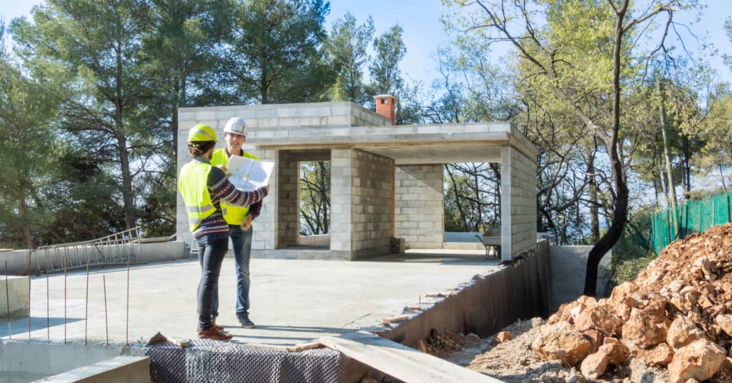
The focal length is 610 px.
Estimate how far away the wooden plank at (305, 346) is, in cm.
429.7
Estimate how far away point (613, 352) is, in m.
4.980
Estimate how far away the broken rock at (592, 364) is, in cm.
489.8
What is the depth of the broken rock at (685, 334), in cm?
493.0
